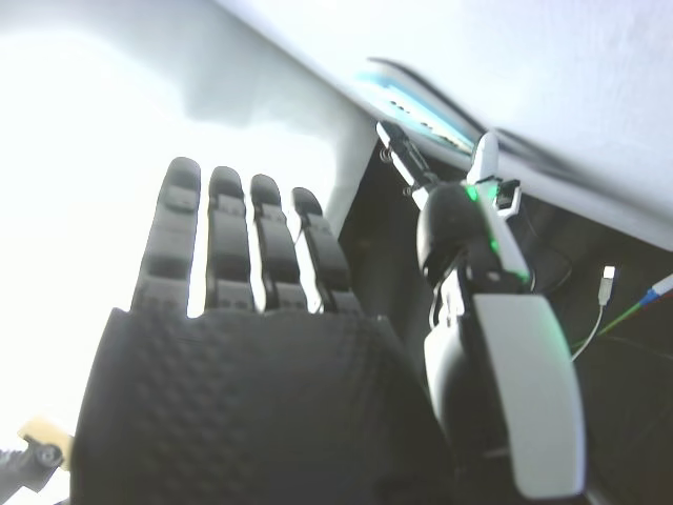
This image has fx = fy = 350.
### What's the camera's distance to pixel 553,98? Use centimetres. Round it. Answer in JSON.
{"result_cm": 25}

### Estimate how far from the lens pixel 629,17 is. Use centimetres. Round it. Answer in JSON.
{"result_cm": 14}

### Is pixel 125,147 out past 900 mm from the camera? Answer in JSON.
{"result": false}

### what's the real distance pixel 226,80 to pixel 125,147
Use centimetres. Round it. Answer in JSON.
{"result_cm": 18}

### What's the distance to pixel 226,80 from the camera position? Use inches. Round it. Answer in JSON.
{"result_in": 21}

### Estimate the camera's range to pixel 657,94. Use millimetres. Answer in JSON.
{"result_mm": 180}

